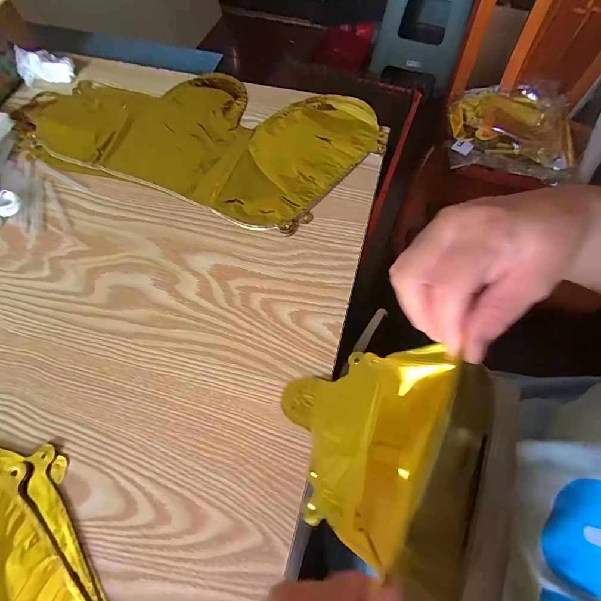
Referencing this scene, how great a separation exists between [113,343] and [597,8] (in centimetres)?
103.2

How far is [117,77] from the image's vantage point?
49.6cm

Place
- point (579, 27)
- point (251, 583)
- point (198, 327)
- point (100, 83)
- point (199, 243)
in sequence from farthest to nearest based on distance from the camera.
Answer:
1. point (579, 27)
2. point (100, 83)
3. point (199, 243)
4. point (198, 327)
5. point (251, 583)

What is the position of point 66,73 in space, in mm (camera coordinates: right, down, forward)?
(-327, -318, 486)

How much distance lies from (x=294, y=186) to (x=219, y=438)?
27.3 cm

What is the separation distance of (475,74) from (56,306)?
1.536 m

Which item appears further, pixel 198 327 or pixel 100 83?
pixel 100 83

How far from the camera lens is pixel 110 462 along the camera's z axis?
28.3 cm

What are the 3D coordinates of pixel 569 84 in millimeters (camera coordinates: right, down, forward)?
(660, -530, 853)

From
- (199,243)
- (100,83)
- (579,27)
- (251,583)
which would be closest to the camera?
(251,583)

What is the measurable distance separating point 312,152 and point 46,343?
0.344 meters

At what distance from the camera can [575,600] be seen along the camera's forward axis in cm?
15.6

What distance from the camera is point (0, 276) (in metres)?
0.358

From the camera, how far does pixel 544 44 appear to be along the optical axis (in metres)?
0.742

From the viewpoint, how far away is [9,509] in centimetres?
26.2

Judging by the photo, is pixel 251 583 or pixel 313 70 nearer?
pixel 251 583

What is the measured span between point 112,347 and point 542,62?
1037 millimetres

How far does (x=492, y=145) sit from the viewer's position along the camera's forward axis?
73.6 centimetres

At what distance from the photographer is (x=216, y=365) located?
0.313 meters

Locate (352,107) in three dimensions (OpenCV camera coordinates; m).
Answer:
(0.066, -0.249, 0.447)

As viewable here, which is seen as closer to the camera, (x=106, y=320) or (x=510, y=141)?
(x=106, y=320)

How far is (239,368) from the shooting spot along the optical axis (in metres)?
0.311

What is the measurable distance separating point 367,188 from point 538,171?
55.8 cm
